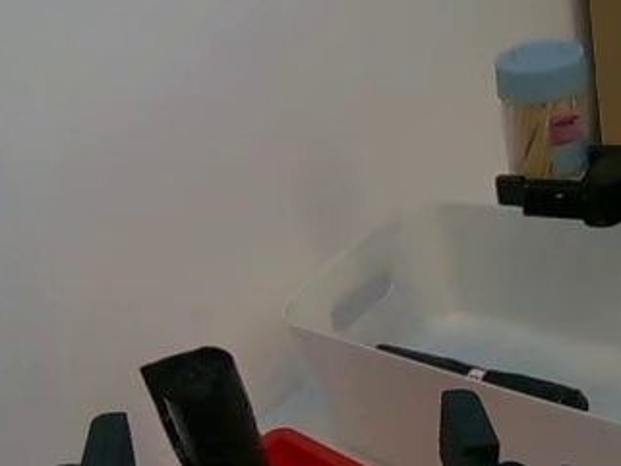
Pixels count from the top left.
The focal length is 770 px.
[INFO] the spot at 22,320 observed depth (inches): 19
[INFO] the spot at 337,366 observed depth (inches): 21
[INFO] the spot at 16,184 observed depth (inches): 18
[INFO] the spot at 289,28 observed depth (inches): 23
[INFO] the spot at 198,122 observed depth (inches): 21
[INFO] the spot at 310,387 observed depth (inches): 26
